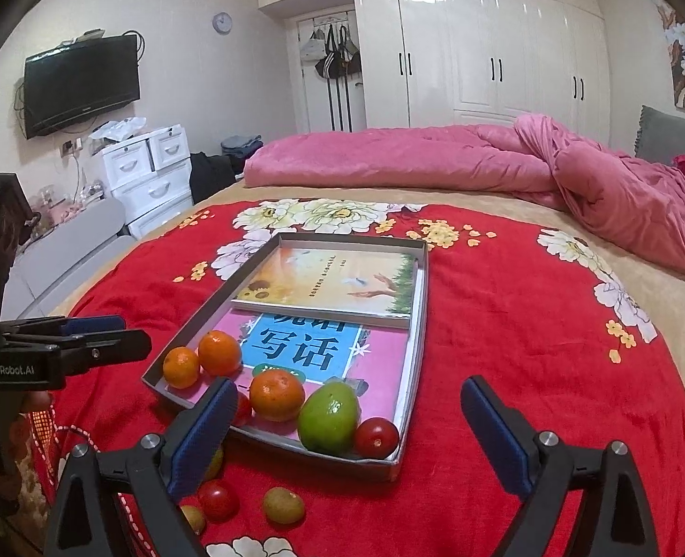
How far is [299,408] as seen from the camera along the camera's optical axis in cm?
19.1

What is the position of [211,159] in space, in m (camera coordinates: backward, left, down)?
(-1.544, 0.810, -0.746)

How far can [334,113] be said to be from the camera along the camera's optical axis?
9.816ft

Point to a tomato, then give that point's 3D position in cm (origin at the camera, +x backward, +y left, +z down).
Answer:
(217, 498), at (-13.5, 8.5, 14.3)

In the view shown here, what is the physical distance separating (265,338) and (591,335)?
0.35 meters

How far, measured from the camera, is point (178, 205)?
1.40 metres

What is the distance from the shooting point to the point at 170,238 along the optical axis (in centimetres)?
53.5

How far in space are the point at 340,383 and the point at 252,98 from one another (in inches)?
115.96

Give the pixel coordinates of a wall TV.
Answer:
(81, 84)

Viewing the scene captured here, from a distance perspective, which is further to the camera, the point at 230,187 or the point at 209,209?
the point at 230,187

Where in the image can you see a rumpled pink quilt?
(590,189)

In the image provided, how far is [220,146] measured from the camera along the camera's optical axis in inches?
82.10

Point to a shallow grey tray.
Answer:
(421, 298)

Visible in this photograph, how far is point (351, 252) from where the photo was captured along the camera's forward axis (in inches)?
15.73

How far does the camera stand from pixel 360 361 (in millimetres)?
247

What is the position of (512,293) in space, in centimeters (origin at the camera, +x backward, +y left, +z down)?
(-29.0, -19.6, 1.5)

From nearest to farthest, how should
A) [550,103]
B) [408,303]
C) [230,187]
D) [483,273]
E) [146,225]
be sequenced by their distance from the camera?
[408,303]
[483,273]
[230,187]
[146,225]
[550,103]

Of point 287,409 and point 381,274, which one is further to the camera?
point 381,274

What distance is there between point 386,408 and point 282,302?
163mm

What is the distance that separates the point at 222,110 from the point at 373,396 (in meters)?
2.58

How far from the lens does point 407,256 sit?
381 mm

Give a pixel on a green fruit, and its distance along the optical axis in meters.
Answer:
[328, 419], 0.159 meters
